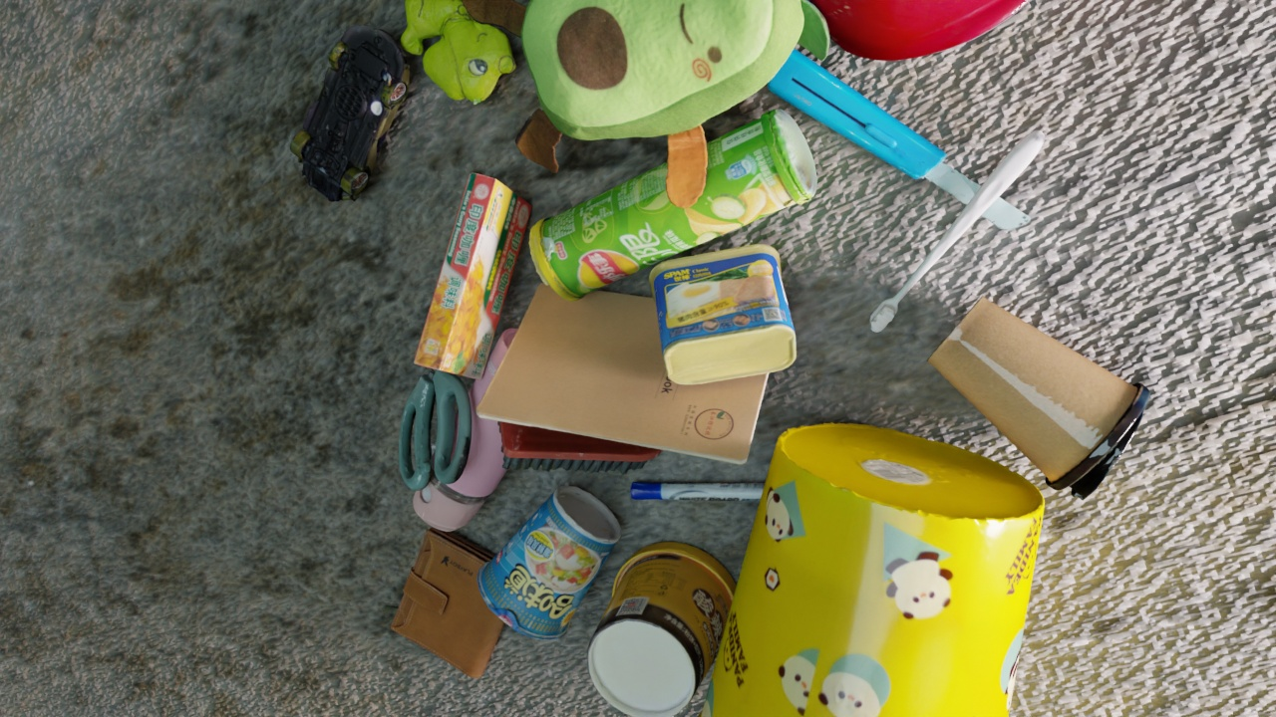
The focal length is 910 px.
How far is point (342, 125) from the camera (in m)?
0.76
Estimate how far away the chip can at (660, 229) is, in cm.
69.8
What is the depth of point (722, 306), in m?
0.66
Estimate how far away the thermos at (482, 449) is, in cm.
81.9
